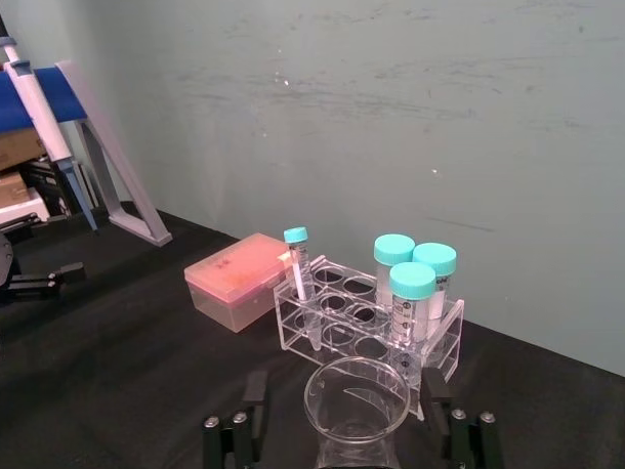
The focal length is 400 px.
Operator: Say the depth of the spot at (486,395). In centimetres, please. Roughly is fine. Just the number.
Robot: 34
Operator: Which one is more distant from the lens: the spot at (323,110) or the spot at (28,32)?
Robot: spot at (28,32)
Operator: How far into the scene is the spot at (420,367), counting from the camera? In centimetres, please. Roughly is fine. Just the number.
Robot: 30
Operator: Estimate the real-world distance between the spot at (319,252) and the spot at (331,225). In centimetres, please. Roughly is fine. Just the number.
Robot: 9
Operator: how far the spot at (486,395) from the spot at (420,367)
In centimetres, please. Roughly is fine. Just the number.
Robot: 9
Operator: Between the spot at (28,32) and the spot at (290,115), what's the distance? In centimetres, please. Roughly is fine. Just the number.
Robot: 126
Operator: What's the camera's distance to the spot at (331,225)? In centimetres, please. Roughly is fine. Just the number.
Robot: 89
Operator: Say the depth of the spot at (319,252). In centimetres, please. Roughly is fine. Just the number.
Robot: 95
